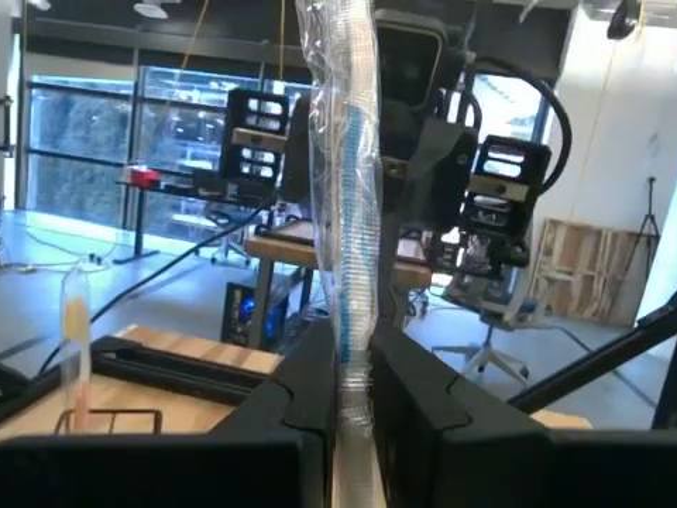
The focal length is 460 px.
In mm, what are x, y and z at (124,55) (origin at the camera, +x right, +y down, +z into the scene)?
(-2167, -2011, 4496)

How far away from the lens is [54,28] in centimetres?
448.5

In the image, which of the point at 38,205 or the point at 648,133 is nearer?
the point at 648,133

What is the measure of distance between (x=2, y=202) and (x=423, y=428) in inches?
224.73

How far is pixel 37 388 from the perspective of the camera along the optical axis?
501 millimetres

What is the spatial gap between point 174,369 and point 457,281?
244.4 centimetres

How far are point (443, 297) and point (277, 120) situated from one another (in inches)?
109.45

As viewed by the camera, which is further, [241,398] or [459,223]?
[241,398]

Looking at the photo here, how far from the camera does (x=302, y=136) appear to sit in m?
0.25

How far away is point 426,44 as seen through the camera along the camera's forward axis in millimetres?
259

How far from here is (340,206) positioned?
10.4cm

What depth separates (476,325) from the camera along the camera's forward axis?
12.485ft

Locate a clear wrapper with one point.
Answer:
(347, 184)

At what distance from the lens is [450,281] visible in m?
2.91

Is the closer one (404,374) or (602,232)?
(404,374)

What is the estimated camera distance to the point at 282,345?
2.50 meters

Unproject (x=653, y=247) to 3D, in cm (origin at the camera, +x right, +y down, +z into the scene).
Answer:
(274.0, -5.4, 411.8)

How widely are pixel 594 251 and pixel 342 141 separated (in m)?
4.63
